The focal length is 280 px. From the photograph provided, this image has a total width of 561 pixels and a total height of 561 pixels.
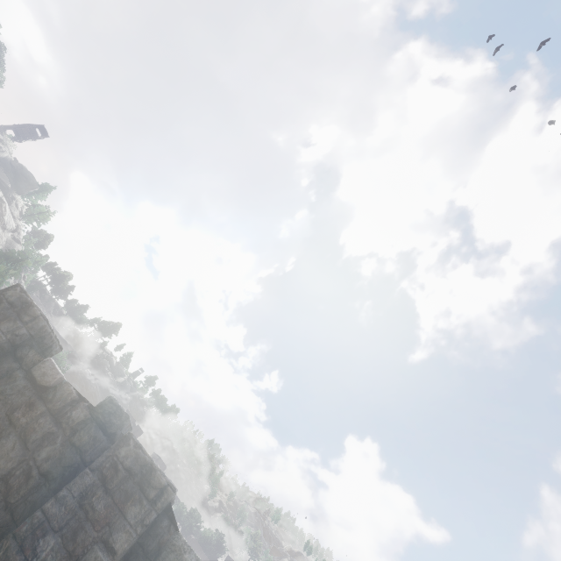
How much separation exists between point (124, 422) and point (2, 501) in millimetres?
1745

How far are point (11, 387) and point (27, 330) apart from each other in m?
1.08

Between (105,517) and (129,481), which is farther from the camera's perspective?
(129,481)

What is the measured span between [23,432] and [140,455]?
2.09m

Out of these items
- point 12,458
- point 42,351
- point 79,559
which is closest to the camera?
point 79,559

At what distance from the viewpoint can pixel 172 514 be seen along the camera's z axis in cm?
460

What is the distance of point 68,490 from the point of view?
164 inches

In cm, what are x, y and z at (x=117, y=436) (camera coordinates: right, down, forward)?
(-296, 285, 510)

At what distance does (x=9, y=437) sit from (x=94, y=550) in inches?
95.4

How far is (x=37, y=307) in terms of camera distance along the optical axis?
5.93 m

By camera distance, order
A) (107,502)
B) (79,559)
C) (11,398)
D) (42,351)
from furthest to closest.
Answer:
1. (42,351)
2. (11,398)
3. (107,502)
4. (79,559)

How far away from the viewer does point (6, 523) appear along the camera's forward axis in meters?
4.06

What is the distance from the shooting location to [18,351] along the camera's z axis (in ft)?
18.4

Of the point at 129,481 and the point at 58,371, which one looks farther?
the point at 58,371

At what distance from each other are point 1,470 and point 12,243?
73603mm

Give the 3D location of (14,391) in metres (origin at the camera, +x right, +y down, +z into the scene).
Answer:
(-4.89, 2.04, 5.15)

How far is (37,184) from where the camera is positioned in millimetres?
66375

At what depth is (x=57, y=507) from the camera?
402cm

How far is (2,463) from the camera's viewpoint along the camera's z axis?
4.47 m

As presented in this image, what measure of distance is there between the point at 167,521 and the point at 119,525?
767mm

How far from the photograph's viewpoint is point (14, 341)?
216 inches

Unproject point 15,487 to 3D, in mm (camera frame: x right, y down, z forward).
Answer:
(-4088, 3196, 4324)
